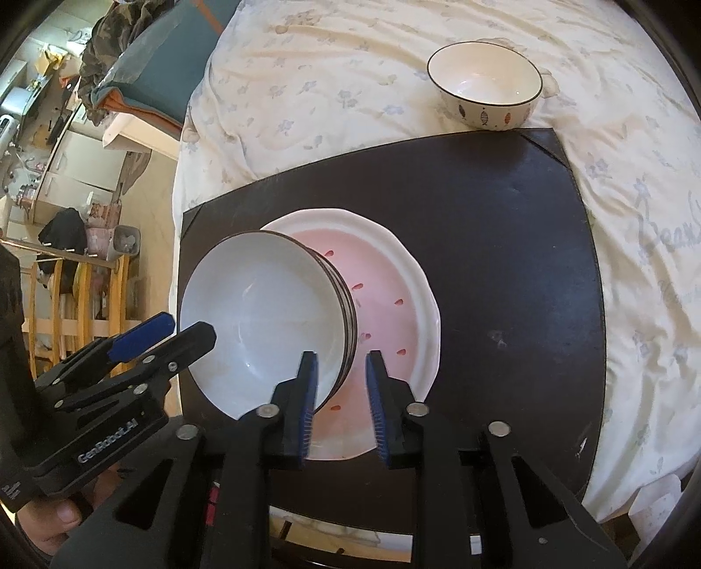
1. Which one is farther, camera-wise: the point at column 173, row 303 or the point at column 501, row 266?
The point at column 173, row 303.
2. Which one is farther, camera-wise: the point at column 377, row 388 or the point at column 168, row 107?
The point at column 168, row 107.
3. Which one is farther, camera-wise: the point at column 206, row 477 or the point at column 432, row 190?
The point at column 432, row 190.
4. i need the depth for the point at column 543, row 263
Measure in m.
Approximately 0.172 m.
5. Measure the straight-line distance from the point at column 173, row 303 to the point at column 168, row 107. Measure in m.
Approximately 0.380 m.
